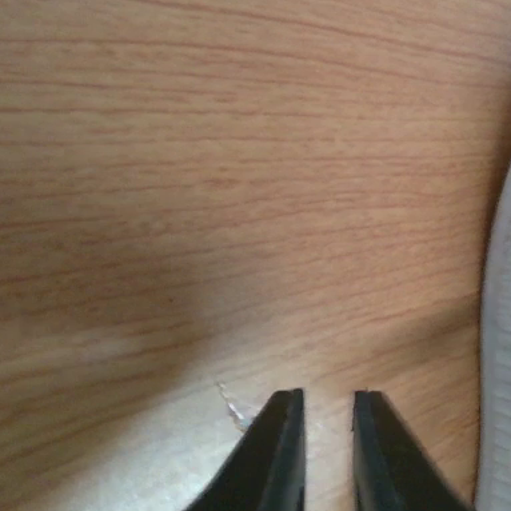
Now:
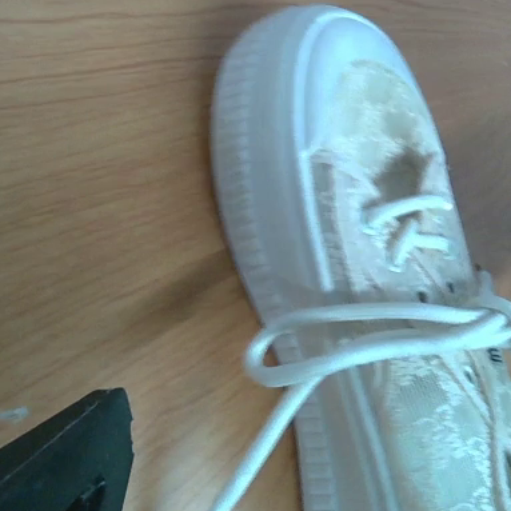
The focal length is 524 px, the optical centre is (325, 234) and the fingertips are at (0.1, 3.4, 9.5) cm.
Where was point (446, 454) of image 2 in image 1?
out of view
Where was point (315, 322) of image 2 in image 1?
out of view
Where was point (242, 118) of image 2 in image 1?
out of view
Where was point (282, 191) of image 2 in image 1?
out of view
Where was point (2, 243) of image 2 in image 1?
[296, 223]
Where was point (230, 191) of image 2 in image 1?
out of view
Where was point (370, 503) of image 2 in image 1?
out of view
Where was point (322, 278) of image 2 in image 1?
out of view
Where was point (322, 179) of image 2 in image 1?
out of view
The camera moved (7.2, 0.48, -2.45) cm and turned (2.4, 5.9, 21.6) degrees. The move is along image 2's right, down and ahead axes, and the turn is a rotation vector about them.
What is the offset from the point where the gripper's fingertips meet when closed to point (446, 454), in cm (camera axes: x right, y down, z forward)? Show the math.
In image 1: out of view, so can't triangulate
Depth by eye ~ 15.3 cm
Right of the camera = (x - centre x) * depth / focal length = (446 - 325) * 15.3 / 524 = 3.5 cm
Down from the camera = (y - centre y) * depth / focal length = (454 - 234) * 15.3 / 524 = 6.4 cm
From the fingertips = (right, down, depth) - fingertips = (3.5, 6.4, 15.3) - (0.1, 3.4, 9.5) = (3.4, 3.0, 5.8) cm
Between the fingers? no
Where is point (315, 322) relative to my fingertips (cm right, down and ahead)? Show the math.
In image 1: out of view, so can't triangulate
Depth by eye ~ 16.2 cm
Right of the camera = (x - centre x) * depth / focal length = (315 - 325) * 16.2 / 524 = -0.3 cm
Down from the camera = (y - centre y) * depth / focal length = (322 - 234) * 16.2 / 524 = 2.7 cm
From the fingertips = (right, down, depth) - fingertips = (-0.3, 2.7, 16.2) - (0.1, 3.4, 9.5) = (-0.4, -0.7, 6.7) cm
Between the fingers? no
